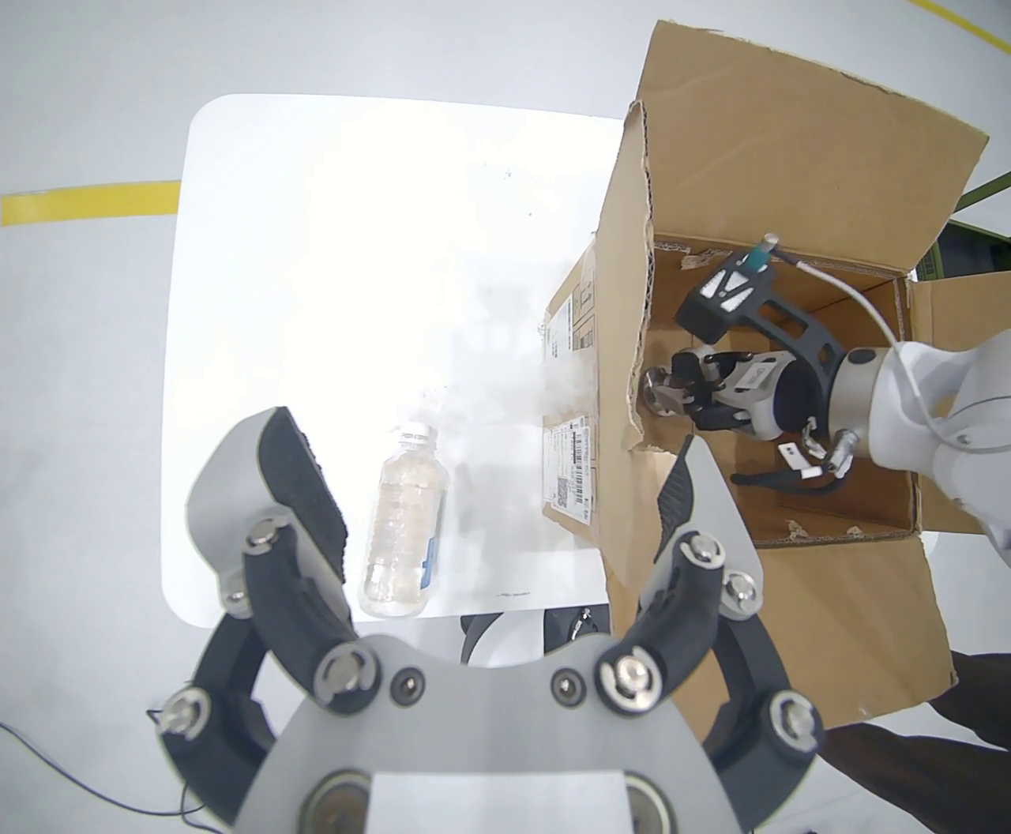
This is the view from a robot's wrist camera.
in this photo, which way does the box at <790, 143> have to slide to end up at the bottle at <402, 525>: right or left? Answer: Left.
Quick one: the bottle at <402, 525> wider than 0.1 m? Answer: Nope.
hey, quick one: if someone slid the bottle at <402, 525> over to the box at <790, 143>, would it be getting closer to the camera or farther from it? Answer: Closer.
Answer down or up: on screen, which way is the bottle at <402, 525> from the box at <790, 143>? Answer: Down.
